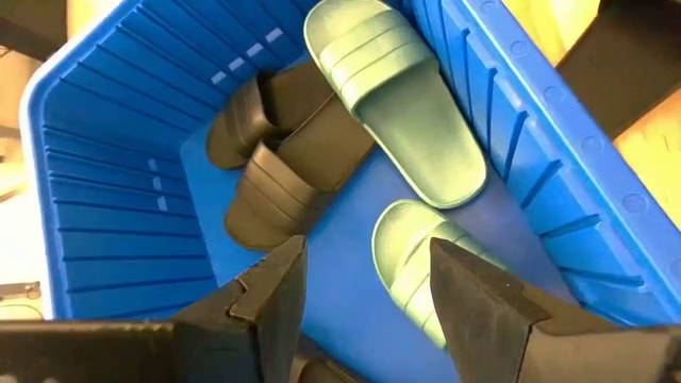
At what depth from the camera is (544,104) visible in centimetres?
17.7

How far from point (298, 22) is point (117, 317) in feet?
1.270

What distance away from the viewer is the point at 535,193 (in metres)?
0.258

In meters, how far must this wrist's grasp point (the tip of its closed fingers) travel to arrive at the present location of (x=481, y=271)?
0.037

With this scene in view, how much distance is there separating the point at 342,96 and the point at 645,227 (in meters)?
0.267

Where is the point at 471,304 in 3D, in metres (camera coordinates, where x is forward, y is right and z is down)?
(0.076, 0.029, 0.025)

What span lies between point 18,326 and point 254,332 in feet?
0.105

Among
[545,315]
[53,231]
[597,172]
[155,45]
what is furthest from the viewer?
[155,45]

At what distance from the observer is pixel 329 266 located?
0.419 meters

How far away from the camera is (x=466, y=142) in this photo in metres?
0.352

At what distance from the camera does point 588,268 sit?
0.228m

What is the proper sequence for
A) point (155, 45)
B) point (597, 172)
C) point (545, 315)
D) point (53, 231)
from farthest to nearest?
point (155, 45) > point (53, 231) > point (597, 172) > point (545, 315)

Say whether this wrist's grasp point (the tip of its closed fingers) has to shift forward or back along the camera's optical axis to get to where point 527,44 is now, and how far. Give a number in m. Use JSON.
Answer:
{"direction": "forward", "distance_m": 0.074}

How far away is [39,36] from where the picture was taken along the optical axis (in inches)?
108.36

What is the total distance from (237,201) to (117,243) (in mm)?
139

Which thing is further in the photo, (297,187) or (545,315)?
(297,187)

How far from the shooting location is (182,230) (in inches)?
18.56

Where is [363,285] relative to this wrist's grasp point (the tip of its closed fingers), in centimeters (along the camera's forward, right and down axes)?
(29.0, 1.3, 8.6)

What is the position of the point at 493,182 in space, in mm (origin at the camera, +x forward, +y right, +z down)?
(362, 158, -13)

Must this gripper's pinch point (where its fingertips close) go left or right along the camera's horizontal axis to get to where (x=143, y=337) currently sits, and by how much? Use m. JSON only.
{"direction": "left", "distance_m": 0.030}

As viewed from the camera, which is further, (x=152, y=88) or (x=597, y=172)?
(x=152, y=88)

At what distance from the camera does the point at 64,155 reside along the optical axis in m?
0.376

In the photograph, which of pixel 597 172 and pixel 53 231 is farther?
pixel 53 231

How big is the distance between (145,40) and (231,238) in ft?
0.860

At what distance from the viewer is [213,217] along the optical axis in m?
0.494

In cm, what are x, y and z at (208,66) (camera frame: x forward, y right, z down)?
(46.2, -18.2, -17.3)

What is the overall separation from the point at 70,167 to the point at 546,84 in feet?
1.491
